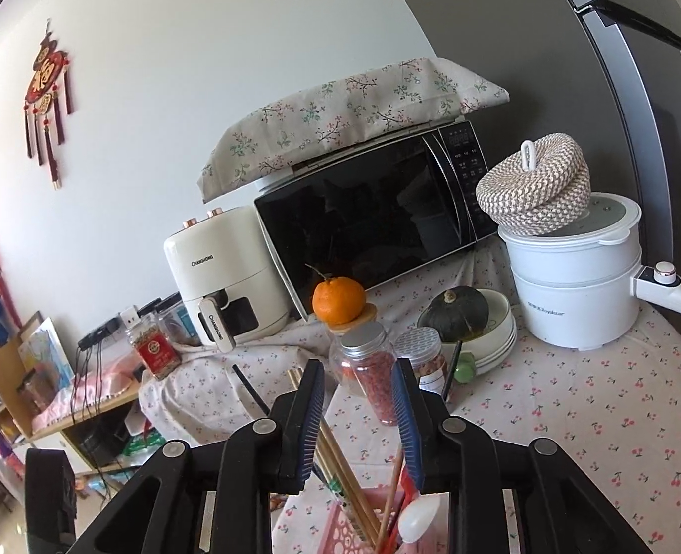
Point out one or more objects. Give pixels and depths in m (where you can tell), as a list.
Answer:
- microwave [372,218]: 0.549 m
- air fryer [223,268]: 0.598 m
- holder [383,552]: 0.173 m
- fridge [631,88]

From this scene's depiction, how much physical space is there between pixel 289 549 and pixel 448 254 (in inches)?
22.09

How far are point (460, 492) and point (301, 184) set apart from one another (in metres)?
0.518

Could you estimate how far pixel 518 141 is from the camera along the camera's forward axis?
1.967ft

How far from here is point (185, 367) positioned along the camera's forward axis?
64.2cm

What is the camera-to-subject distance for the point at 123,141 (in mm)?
735

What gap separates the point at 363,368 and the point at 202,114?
83.6cm

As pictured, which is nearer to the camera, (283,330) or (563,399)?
(563,399)

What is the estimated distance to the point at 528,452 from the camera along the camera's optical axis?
0.058m

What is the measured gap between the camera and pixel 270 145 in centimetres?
46.9

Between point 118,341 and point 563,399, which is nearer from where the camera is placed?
point 563,399

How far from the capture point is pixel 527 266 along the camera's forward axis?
35.5 centimetres

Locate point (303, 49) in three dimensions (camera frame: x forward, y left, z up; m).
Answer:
(0.727, 0.121, 0.678)

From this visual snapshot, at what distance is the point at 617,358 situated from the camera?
0.280 m

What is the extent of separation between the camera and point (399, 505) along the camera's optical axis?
0.195 metres

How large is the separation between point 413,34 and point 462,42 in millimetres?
227

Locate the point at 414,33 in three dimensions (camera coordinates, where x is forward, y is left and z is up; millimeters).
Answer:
(723, -217, 777)

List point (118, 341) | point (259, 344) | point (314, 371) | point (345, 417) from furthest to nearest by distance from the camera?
1. point (118, 341)
2. point (259, 344)
3. point (345, 417)
4. point (314, 371)
